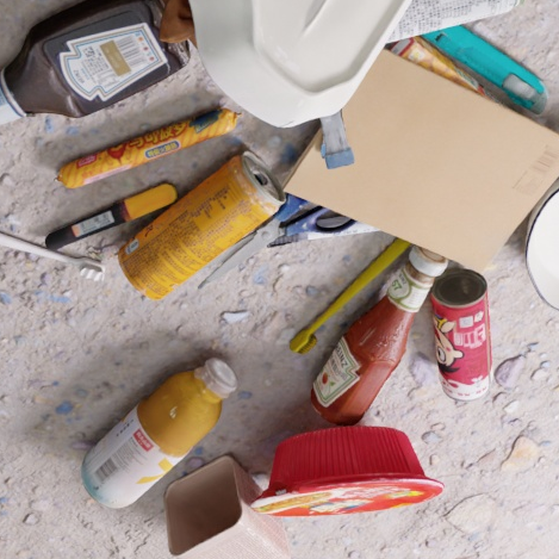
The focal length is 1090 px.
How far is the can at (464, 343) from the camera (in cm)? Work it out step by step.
Edges: (457, 266), (467, 401)
Actual span ≈ 13.0 cm
Span in the image = √((467 − 457)² + (401 − 266)²) = 135 px
Distance from the camera = focal length × actual span / span in the image = 1090 × 13.0 / 135 = 105.0 cm
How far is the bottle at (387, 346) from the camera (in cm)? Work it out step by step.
Edges: (435, 253), (324, 419)
Actual span ≈ 18.8 cm
Span in the image = √((435 − 324)² + (419 − 253)²) = 200 px
Distance from the camera = focal length × actual span / span in the image = 1090 × 18.8 / 200 = 102.5 cm
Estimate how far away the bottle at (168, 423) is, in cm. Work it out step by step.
Edges: (90, 496), (230, 367)
Actual span ≈ 18.5 cm
Span in the image = √((230 − 90)² + (496 − 367)²) = 190 px
Distance from the camera = focal length × actual span / span in the image = 1090 × 18.5 / 190 = 106.1 cm
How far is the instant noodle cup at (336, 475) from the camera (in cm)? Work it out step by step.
Edges: (252, 502), (443, 485)
Actual span ≈ 19.1 cm
Span in the image = √((443 − 252)² + (502 − 485)²) = 192 px
Distance from the camera = focal length × actual span / span in the image = 1090 × 19.1 / 192 = 108.4 cm
